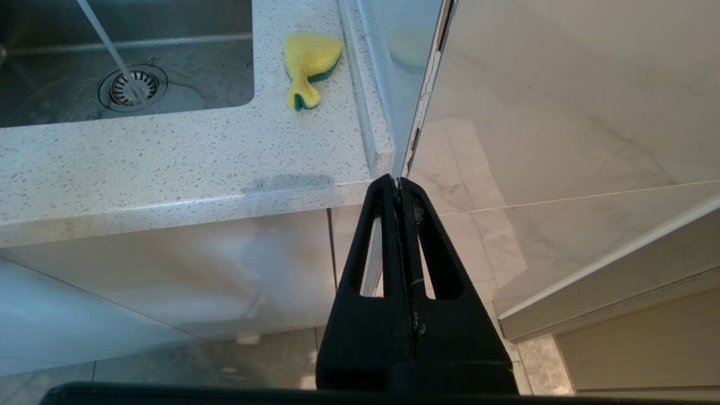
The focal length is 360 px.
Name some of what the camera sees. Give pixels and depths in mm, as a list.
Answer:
- sponge (306,64): 355 mm

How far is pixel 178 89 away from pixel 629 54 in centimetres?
63.7

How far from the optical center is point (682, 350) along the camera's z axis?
2.143 feet

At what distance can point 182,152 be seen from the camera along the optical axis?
32.5 cm

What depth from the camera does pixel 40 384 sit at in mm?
970

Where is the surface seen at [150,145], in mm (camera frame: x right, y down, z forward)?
(-188, -53, 327)

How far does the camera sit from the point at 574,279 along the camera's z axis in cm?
75.9

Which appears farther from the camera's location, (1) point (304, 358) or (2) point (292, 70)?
(1) point (304, 358)

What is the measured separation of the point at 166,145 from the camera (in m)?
0.328

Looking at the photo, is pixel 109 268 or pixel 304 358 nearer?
pixel 109 268

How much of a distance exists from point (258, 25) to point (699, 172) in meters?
0.496

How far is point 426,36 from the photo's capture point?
17.6 cm

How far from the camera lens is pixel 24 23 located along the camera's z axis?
0.625m

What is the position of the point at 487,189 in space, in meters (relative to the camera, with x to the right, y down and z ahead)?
(0.116, -0.014, 0.325)

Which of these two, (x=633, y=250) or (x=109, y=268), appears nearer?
(x=109, y=268)

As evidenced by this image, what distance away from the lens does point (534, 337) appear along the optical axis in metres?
1.036

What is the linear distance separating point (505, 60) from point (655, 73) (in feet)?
0.350

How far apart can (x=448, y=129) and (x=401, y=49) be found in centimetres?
5.8
